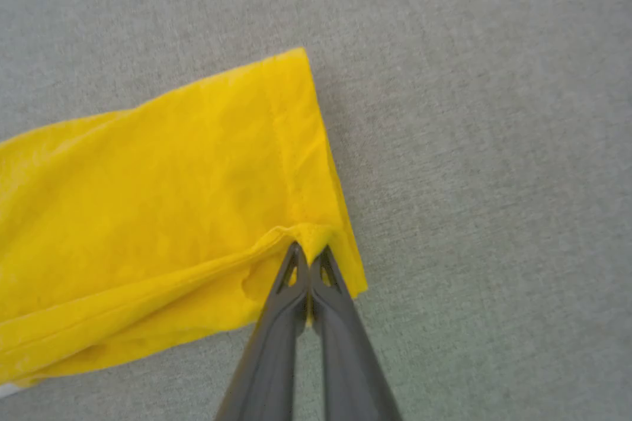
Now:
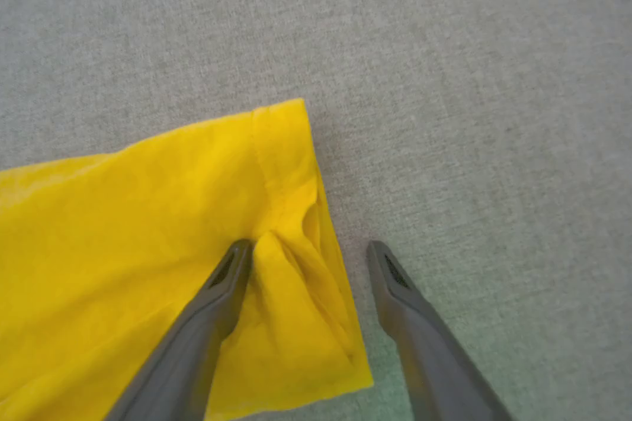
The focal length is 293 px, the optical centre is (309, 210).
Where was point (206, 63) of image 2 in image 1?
[224, 31]
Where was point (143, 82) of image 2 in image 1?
[171, 50]
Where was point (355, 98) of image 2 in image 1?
[350, 54]
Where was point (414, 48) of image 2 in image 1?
[399, 12]
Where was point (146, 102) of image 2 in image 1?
[175, 66]
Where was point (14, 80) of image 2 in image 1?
[60, 54]
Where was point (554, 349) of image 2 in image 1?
[523, 252]
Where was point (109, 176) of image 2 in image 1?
[152, 120]
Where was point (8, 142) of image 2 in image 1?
[59, 105]
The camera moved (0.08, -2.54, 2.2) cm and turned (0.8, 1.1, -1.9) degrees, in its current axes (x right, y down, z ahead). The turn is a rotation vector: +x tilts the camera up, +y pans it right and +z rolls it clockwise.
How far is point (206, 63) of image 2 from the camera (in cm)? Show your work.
In image 1: (224, 31)
Lens distortion: small
With the camera's turn undone = (224, 31) rotated by (-0.8, -1.1, 1.9) degrees = (225, 33)
Disparity in y = 33 - 63 = -30 px
Pixels from centre = 33 - 210 = -177 px
Depth = (focal length * move down - pixels from centre * move ahead) / disparity = (293 * (-2.54) - (-177) * 2.2) / (-30) = (-744.22 - (-389.4)) / (-30) = -354.82 / (-30) = 11.8 cm
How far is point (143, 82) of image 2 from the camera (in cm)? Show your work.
In image 1: (171, 50)
Lens distortion: small
With the camera's turn undone = (171, 50) rotated by (-0.8, -1.1, 1.9) degrees = (170, 49)
Disparity in y = 49 - 82 = -33 px
Pixels from centre = 49 - 210 = -161 px
Depth = (focal length * move down - pixels from centre * move ahead) / disparity = (293 * (-2.54) - (-161) * 2.2) / (-33) = (-744.22 - (-354.2)) / (-33) = -390.02 / (-33) = 11.8 cm
